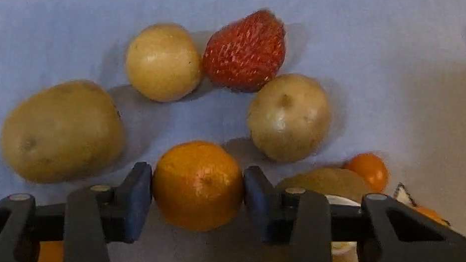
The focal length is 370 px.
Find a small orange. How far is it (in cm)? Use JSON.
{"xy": [198, 188], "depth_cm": 12.0}
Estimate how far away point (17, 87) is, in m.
0.22
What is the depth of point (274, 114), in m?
0.17
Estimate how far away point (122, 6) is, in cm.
24.6
